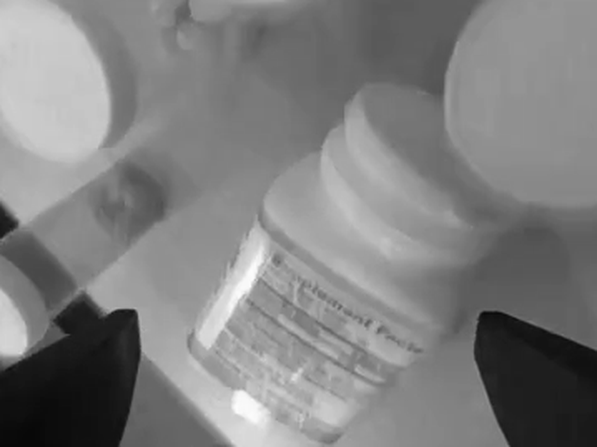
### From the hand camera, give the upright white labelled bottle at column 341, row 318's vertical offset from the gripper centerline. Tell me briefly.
Offset is 0.8 centimeters up.

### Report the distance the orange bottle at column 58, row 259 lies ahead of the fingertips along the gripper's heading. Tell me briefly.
It's 2.8 centimeters.

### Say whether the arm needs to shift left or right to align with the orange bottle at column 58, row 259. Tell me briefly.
I'm going with left.

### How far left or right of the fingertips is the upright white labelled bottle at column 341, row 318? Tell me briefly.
0.4 centimeters right.

